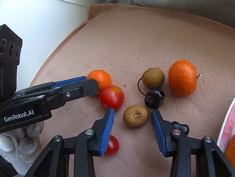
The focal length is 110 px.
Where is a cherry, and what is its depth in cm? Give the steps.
Location: (154, 98)
Endpoints: (151, 108), (157, 88)
Size in pixels = sqrt((157 - 151)^2 + (108 - 88)^2) = 21 px
Actual size: about 2.3 cm
Distance from the camera = focal length * actual size / size in pixels = 110 * 2.3 / 21 = 12.0 cm
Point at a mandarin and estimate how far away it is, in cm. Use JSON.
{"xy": [100, 77], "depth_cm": 14.0}
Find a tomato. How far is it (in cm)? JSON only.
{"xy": [111, 97], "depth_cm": 12.6}
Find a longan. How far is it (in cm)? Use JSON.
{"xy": [135, 115], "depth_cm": 10.9}
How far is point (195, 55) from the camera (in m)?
0.147
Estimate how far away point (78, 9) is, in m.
0.268
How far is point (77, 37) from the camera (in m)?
0.280
